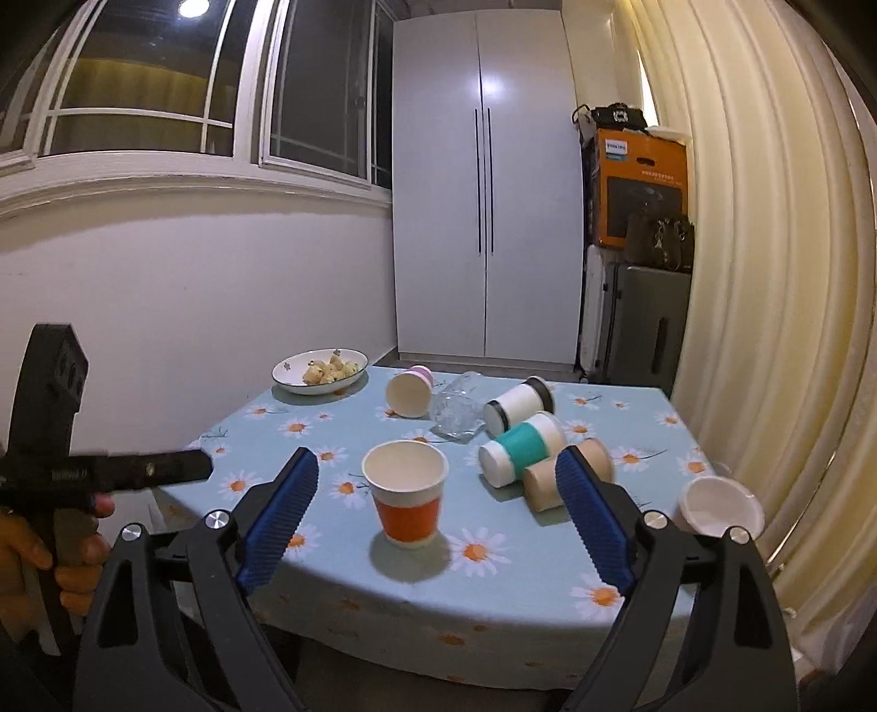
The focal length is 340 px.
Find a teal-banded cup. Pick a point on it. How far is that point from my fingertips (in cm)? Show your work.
Where the fingertips would meet: at (437, 456), depth ~ 12.9 cm
Teal-banded cup: at (534, 441), depth ~ 36.6 cm
Forward = object depth - fingertip depth = 36.6 - 12.9 = 23.7 cm
Right of the fingertips ~ 11.3 cm
Down from the fingertips ~ 5.2 cm
Distance = sqrt(forward**2 + right**2 + down**2) = sqrt(23.7**2 + 11.3**2 + 5.2**2) = 26.8 cm
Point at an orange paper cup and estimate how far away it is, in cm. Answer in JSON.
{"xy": [406, 473], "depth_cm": 29.8}
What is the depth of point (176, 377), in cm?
63.8
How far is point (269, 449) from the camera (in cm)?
44.5
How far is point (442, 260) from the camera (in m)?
1.714
